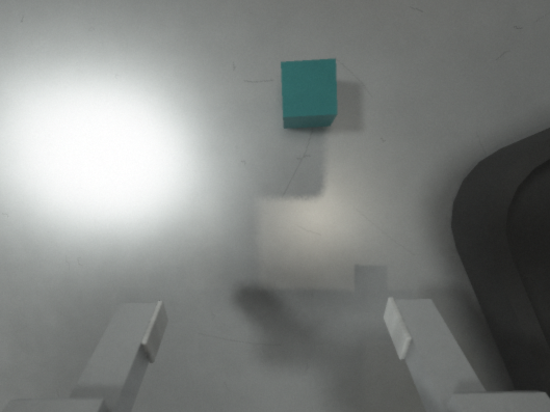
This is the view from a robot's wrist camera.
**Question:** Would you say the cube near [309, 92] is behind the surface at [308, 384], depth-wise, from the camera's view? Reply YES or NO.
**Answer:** NO.

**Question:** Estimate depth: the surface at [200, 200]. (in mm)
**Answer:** Around 159 millimeters.

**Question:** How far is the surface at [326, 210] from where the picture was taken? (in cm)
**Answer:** Around 15.6 centimeters.

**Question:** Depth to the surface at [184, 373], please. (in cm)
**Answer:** Around 16.3 centimeters.

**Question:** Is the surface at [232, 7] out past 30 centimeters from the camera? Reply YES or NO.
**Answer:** NO.

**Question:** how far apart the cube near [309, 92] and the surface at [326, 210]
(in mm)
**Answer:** Around 57 millimeters.

